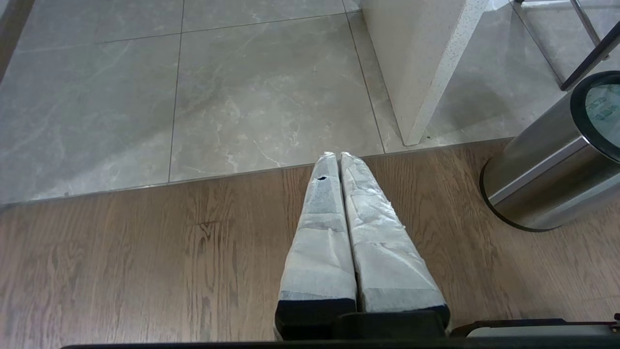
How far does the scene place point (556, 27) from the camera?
1080mm

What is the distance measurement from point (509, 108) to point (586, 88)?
397 millimetres

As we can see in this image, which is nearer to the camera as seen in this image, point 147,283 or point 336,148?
point 147,283

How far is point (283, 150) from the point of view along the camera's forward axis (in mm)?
902

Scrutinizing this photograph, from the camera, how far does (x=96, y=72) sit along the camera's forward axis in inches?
41.79

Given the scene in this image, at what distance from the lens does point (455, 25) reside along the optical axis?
0.542 m

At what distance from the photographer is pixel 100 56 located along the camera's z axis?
1094 mm

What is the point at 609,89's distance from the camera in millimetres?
582

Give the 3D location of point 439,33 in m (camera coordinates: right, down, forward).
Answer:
(0.251, -0.283, 0.599)

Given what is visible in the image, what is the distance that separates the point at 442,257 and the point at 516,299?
7.02 inches

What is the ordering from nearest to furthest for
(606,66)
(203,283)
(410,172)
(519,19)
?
(203,283) < (410,172) < (606,66) < (519,19)

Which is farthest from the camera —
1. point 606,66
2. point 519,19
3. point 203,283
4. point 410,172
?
point 519,19

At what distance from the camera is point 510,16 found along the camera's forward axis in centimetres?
111.3

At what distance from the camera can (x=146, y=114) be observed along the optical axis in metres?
0.975

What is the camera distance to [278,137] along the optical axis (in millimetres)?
921

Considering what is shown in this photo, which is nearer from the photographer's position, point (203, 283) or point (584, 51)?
point (203, 283)

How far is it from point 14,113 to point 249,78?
2.458ft

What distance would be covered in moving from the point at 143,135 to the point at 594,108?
1.103 metres

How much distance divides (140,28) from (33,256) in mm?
841

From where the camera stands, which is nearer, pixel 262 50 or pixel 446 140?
pixel 446 140

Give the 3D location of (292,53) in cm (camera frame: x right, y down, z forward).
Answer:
(-5.6, -43.7, 107.6)

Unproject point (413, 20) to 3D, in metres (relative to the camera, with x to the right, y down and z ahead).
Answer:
(0.238, -0.364, 0.708)

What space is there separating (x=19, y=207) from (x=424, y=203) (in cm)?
108.8
